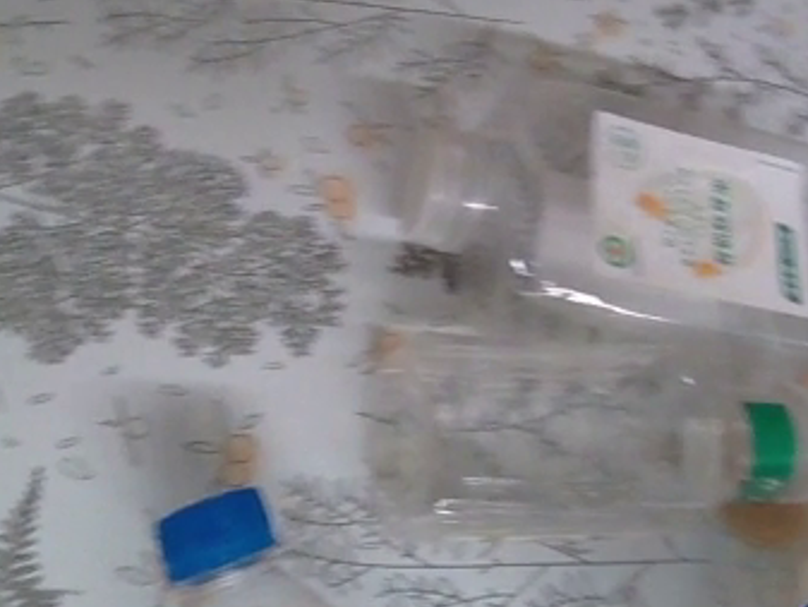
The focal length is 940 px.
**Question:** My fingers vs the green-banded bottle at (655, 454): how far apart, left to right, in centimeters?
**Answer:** Right by 8 cm.

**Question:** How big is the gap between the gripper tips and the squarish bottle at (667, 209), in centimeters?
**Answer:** 24 cm.

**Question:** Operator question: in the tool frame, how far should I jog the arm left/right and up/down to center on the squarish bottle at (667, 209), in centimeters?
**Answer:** Right by 8 cm, down by 6 cm.

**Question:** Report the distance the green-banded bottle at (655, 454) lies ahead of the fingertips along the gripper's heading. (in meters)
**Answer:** 0.20 m.

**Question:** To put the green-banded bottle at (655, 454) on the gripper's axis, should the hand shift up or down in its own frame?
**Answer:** Down.

